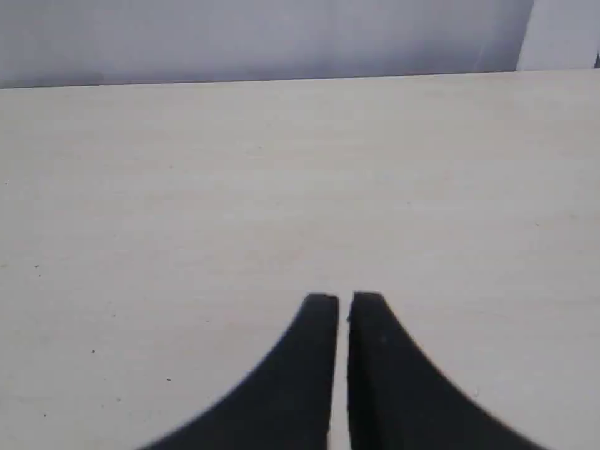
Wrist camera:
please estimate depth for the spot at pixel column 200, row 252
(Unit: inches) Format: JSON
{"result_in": 16.6}
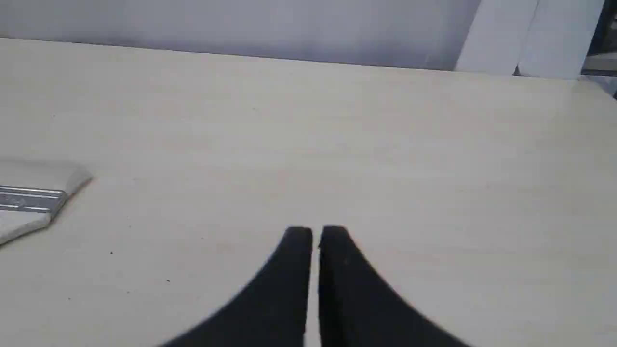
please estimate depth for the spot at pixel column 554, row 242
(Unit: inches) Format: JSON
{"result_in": 15.5}
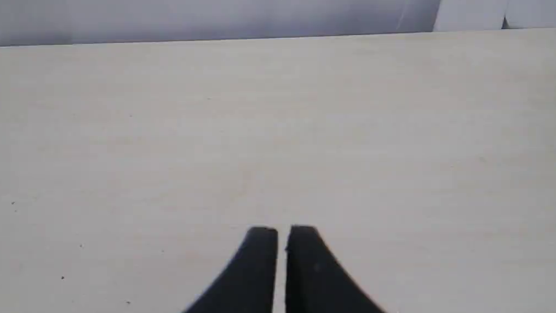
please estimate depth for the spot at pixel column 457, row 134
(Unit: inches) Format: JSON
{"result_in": 19.4}
